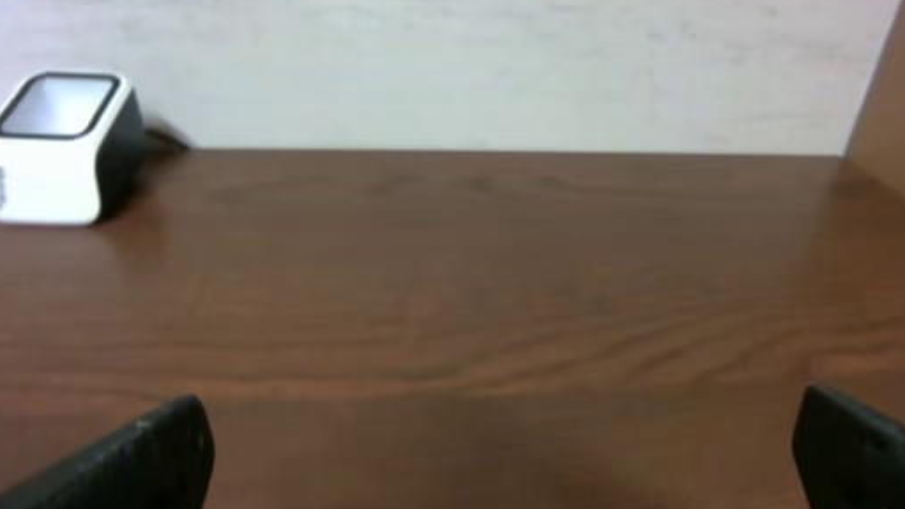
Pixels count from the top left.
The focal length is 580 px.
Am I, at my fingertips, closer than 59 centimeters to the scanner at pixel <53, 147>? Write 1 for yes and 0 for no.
1
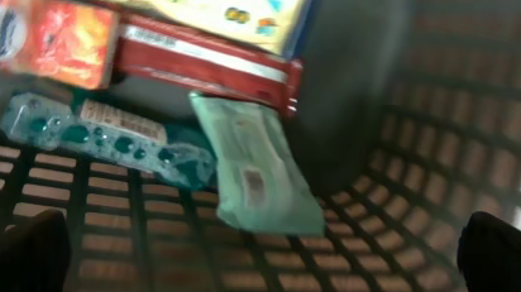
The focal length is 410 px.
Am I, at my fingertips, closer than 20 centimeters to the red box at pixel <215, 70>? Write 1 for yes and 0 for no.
0
